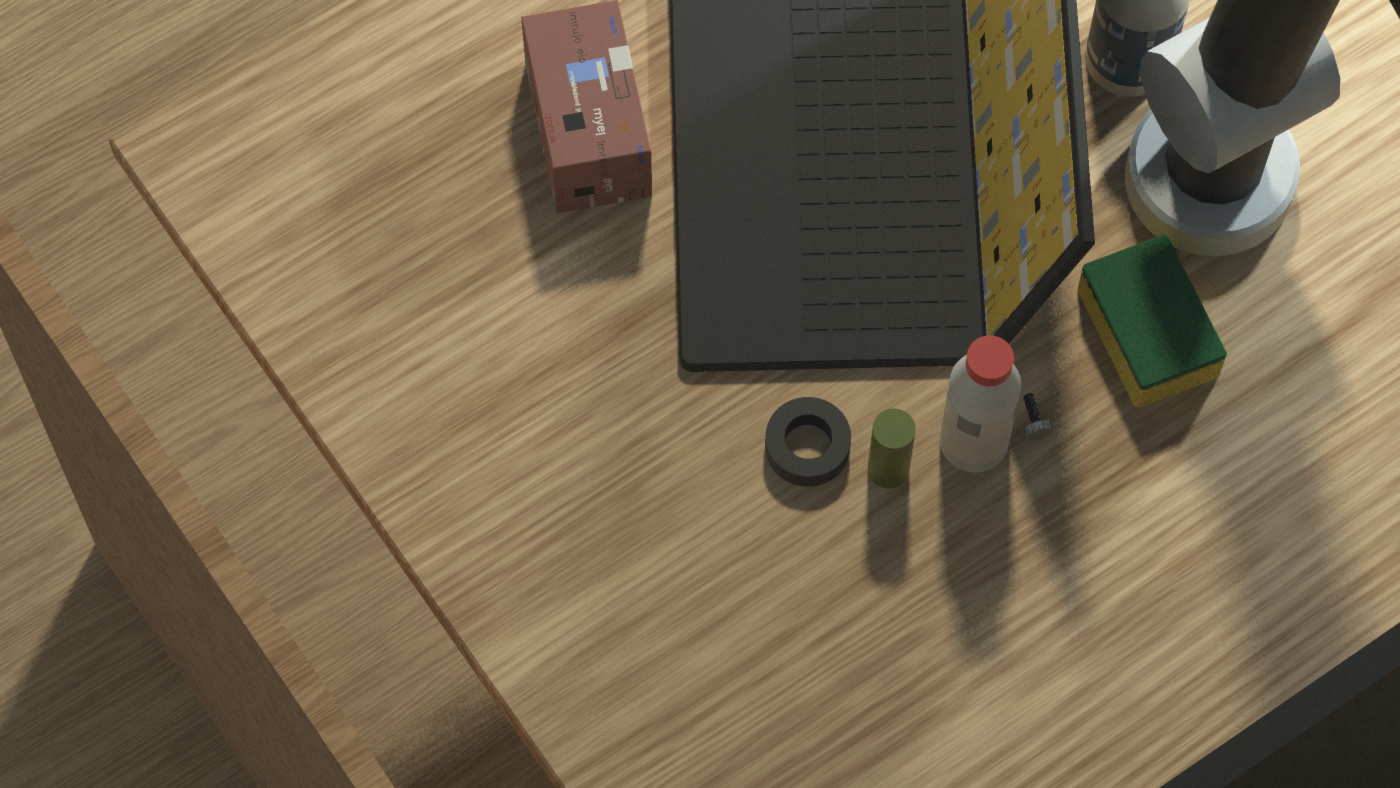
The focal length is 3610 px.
From this vantage point, how far off is point (x=636, y=189)?
Options: 4.46 m | 2.49 m
2.49 m
Camera-to-bottle at pixel (x=980, y=406) range?
Options: 6.32 m | 2.33 m | 3.83 m | 10.42 m
2.33 m
Give the depth of the box at pixel (x=587, y=106) relative to the camera.
Options: 2.45 m | 3.82 m
2.45 m
